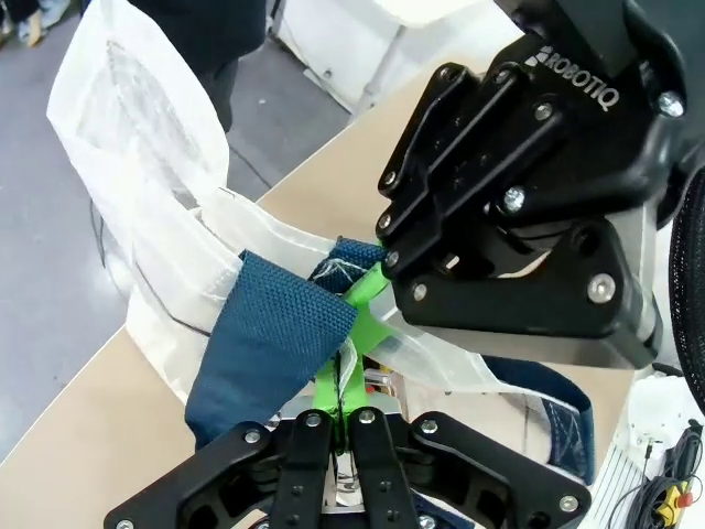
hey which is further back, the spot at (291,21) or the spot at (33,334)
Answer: The spot at (291,21).
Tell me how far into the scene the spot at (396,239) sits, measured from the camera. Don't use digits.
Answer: Twelve centimetres.
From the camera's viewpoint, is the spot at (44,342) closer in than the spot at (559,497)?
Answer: No.
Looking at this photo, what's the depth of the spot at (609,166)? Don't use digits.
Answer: Six centimetres.
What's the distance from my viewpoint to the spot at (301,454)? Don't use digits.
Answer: Nine centimetres.
